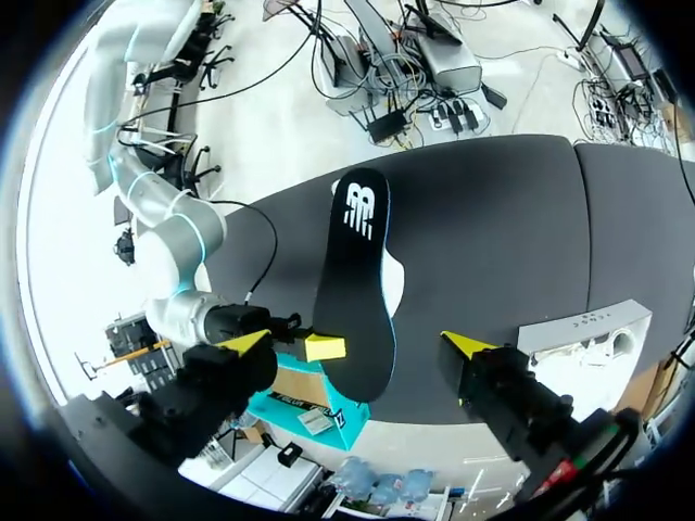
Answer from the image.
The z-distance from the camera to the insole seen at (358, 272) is 8.8 inches.
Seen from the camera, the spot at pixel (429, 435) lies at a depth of 53.4 inches.
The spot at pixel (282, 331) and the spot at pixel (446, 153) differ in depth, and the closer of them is the spot at pixel (282, 331).
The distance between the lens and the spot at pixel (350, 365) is 8.9 inches.
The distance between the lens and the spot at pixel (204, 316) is 9.9 inches.
